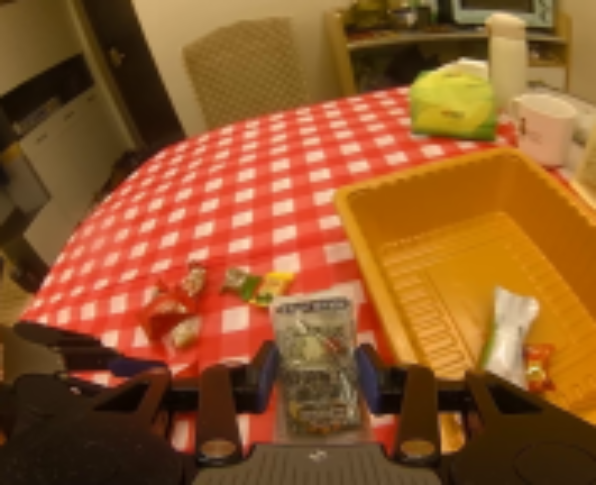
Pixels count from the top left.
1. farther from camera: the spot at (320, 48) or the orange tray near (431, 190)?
spot at (320, 48)
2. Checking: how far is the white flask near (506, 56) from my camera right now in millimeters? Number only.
422
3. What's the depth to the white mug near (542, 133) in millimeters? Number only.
337
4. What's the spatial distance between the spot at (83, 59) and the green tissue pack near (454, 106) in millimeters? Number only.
3294
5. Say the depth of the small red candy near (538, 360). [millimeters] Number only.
188
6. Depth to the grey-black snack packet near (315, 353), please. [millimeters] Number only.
134
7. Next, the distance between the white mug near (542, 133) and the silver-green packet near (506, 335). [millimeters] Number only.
296
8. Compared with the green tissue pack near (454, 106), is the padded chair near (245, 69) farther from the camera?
Yes
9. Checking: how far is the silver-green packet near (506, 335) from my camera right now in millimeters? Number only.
207
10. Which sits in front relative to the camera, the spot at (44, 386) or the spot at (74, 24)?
spot at (44, 386)
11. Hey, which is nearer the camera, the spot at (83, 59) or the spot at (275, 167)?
spot at (275, 167)
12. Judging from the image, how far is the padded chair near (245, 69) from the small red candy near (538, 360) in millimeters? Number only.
1257
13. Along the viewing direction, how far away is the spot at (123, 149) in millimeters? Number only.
2933
